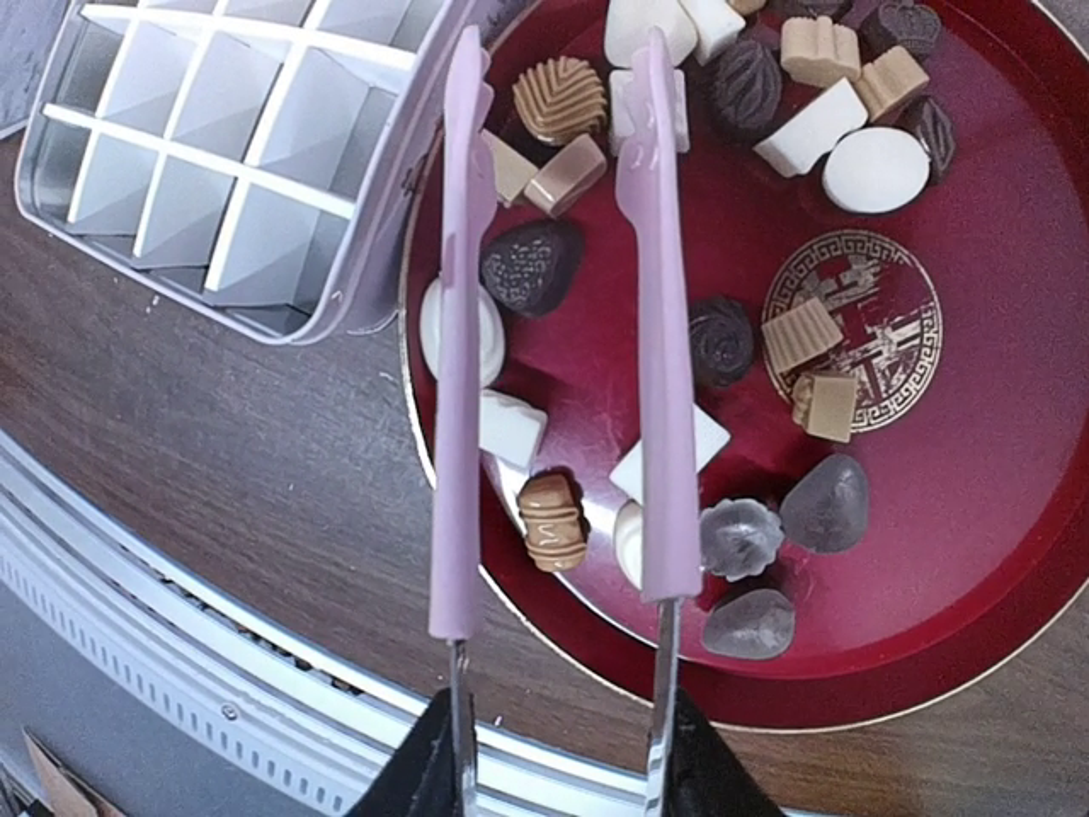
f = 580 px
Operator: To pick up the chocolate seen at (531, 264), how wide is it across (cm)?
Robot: 2.9
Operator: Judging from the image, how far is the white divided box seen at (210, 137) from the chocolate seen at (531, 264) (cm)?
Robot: 12.9
